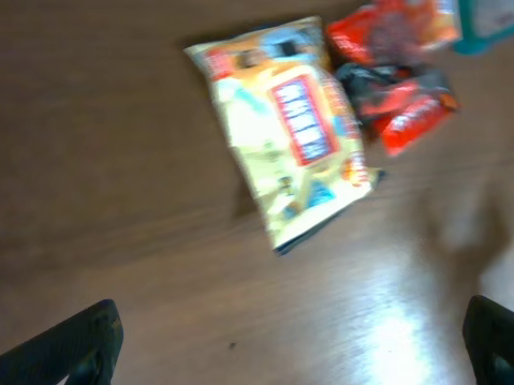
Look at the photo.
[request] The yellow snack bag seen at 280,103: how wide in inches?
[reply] 4.9 inches
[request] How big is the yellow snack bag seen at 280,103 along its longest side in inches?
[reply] 7.6 inches
